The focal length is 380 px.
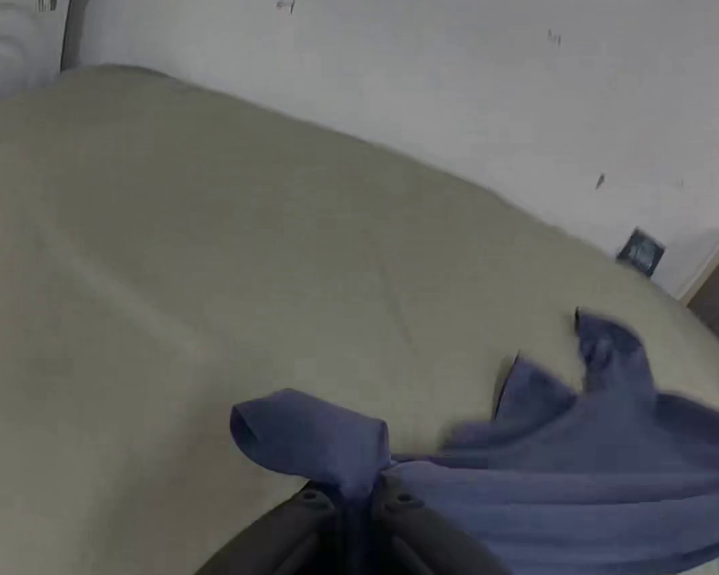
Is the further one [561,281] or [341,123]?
[341,123]

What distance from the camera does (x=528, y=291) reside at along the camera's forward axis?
519 mm

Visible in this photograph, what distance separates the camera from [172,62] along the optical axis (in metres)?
0.858

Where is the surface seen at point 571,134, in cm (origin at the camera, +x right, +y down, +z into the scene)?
(57.7, -42.9, 89.6)

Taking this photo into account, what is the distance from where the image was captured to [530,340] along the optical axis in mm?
409

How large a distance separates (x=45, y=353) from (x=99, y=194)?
21.2cm

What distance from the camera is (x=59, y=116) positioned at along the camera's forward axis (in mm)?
457

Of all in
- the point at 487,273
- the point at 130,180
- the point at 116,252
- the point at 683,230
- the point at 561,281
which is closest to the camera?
the point at 116,252

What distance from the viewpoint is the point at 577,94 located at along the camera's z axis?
0.833 metres

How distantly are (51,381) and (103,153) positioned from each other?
1.157 ft

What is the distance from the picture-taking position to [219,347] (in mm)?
252

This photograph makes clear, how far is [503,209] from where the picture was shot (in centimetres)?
87.7

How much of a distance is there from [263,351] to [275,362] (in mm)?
12

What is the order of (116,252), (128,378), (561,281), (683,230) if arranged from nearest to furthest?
(128,378), (116,252), (561,281), (683,230)

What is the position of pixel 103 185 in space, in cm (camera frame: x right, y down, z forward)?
(-27.9, -11.7, 35.1)

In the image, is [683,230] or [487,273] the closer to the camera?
[487,273]

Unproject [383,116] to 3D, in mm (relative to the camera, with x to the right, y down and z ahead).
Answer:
(61, -443, 926)

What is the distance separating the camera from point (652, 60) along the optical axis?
2.398 ft

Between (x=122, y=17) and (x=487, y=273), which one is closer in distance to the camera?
(x=487, y=273)

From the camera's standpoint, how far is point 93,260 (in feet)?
0.872

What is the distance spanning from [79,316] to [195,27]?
948 mm

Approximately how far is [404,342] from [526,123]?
33.56 inches

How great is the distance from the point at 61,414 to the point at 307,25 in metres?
0.963
